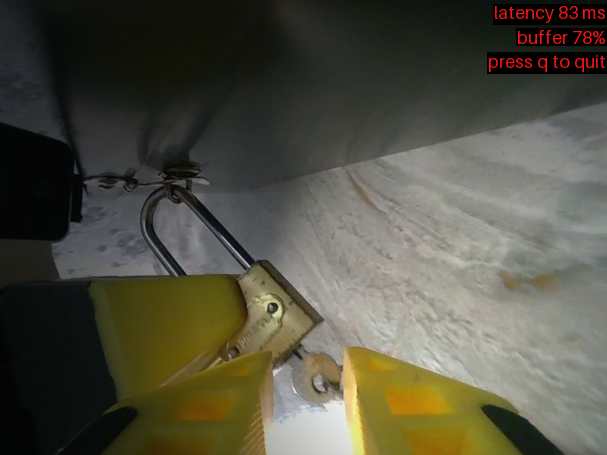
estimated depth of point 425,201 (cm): 10.5
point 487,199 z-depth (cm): 8.8
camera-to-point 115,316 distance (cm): 9.6
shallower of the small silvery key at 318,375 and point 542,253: point 542,253
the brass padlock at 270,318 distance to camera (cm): 10.3
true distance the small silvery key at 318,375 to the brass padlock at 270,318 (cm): 2.1
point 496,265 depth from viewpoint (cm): 8.7
